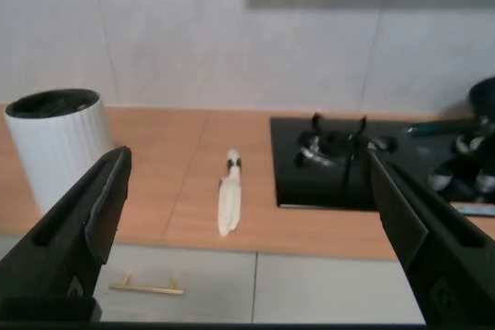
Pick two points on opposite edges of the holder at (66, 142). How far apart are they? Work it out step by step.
True size: about 14.1 cm
Edge pixels: (21, 159), (108, 127)
Size in the image = sqrt((108 - 21)^2 + (159 - 127)^2) = 93 px
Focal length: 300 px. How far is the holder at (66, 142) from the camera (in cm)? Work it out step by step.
Depth = focal length * true size / size in the image = 300 * 14.1 / 93 = 45.5 cm
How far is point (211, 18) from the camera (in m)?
0.821
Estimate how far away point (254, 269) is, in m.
0.508
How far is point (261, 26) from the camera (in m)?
0.819
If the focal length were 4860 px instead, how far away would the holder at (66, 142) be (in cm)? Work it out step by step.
Depth = focal length * true size / size in the image = 4860 * 14.1 / 93 = 736.8 cm
